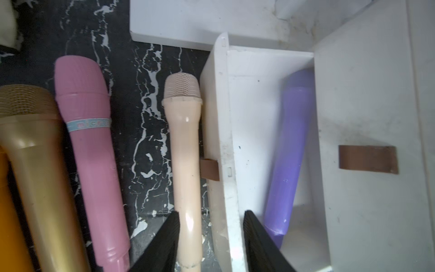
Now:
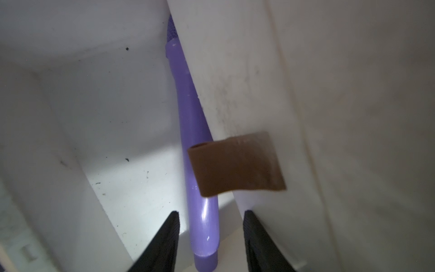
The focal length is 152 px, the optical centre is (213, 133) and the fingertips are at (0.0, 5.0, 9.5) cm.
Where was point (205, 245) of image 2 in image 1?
[281, 225]
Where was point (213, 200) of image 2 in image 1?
[292, 196]
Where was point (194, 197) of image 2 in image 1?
[282, 187]
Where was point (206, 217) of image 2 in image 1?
[287, 204]
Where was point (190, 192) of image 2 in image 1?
[277, 184]
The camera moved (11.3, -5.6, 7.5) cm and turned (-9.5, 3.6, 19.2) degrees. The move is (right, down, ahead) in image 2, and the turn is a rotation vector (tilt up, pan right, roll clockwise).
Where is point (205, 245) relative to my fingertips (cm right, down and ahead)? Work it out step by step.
In image 1: (281, 225)
Lens distortion: small
Corrected for the turn = (281, 225) rotated by (9.5, -3.6, -19.2) degrees = (286, 169)
Parallax in x = 286 − 205 = 81 px
Pixels from centre = 286 − 213 = 73 px
Depth = (focal length × move right − pixels from centre × move ahead) / parallax = (152 × 11.3 − 73 × 7.5) / 81 = (1717.6 − 547.5) / 81 = 1170.1 / 81 = 14.4 cm
Right of the camera ≈ -0.7 cm
Down from the camera ≈ 10.0 cm
Offset = (right, down, depth) − fingertips = (-0.7, 10.0, 14.4) − (0.0, 5.0, 9.5) = (-0.7, 5.0, 4.9) cm
Is that point where the fingertips would close? no
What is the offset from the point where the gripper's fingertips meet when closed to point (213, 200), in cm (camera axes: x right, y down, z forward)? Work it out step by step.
In image 1: (292, 196)
Lens distortion: small
Corrected for the turn = (292, 196) rotated by (9.5, -3.6, -19.2) degrees = (289, 142)
Parallax in x = 289 − 213 = 76 px
Pixels from centre = 289 − 213 = 76 px
Depth = (focal length × move right − pixels from centre × move ahead) / parallax = (152 × 11.3 − 76 × 7.5) / 76 = (1717.6 − 570) / 76 = 1147.6 / 76 = 15.1 cm
Right of the camera ≈ 0.0 cm
Down from the camera ≈ 6.2 cm
Offset = (right, down, depth) − fingertips = (0.0, 6.2, 15.1) − (0.0, 5.0, 9.5) = (0.0, 1.2, 5.6) cm
Is that point where the fingertips would close? no
